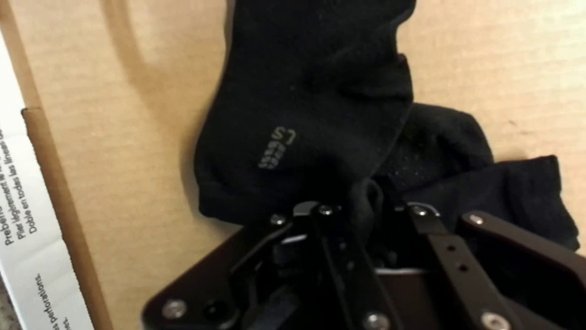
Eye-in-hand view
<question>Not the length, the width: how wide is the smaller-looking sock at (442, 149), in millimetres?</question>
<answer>Roughly 43 mm.</answer>
